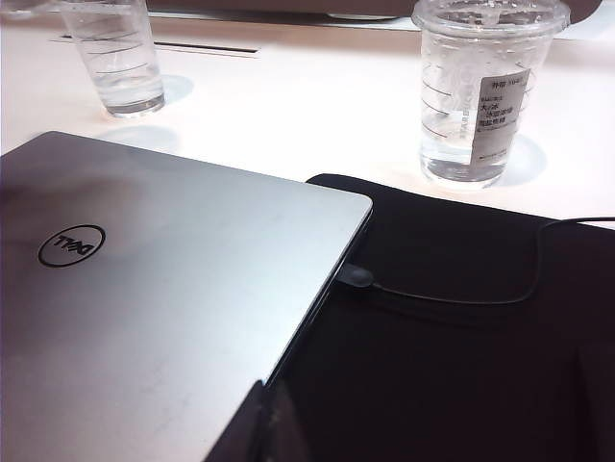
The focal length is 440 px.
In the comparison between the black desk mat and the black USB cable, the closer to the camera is the black desk mat.
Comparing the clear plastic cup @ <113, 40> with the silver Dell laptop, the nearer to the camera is the silver Dell laptop.
